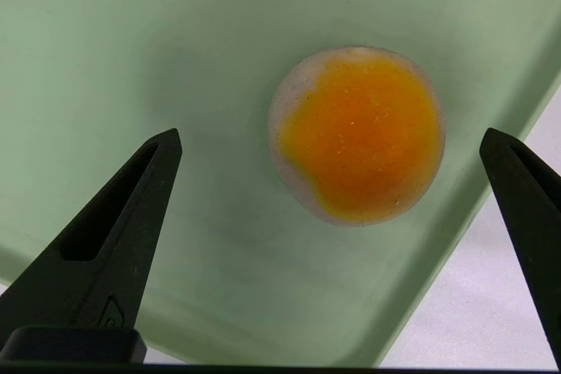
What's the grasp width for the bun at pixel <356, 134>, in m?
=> 0.058
